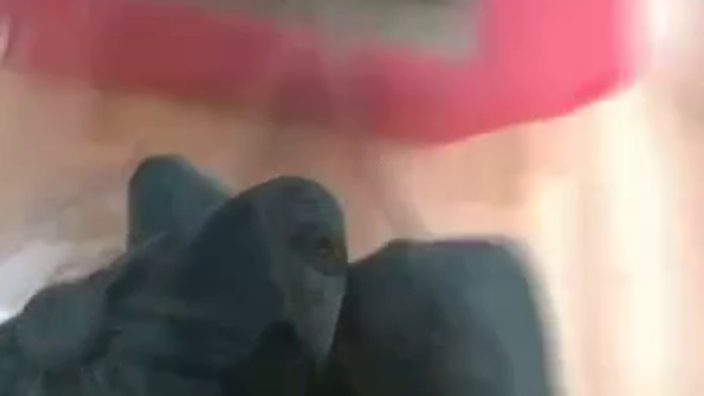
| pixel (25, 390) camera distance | 4.1 in |
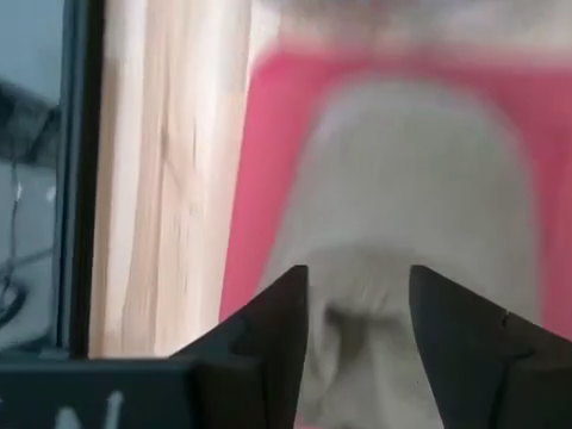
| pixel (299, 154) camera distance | 10.6 in |
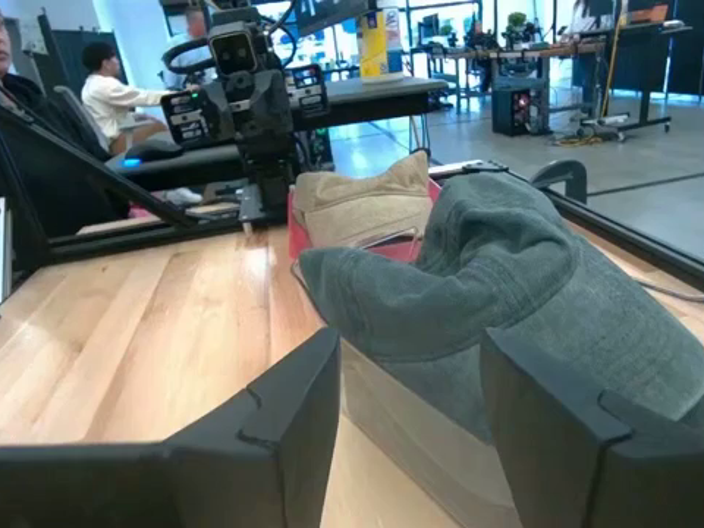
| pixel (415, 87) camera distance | 39.9 in |
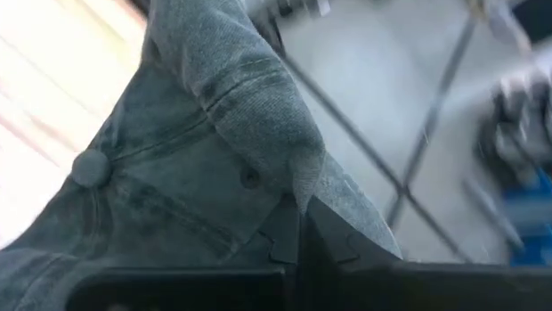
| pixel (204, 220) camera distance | 4.7 in |
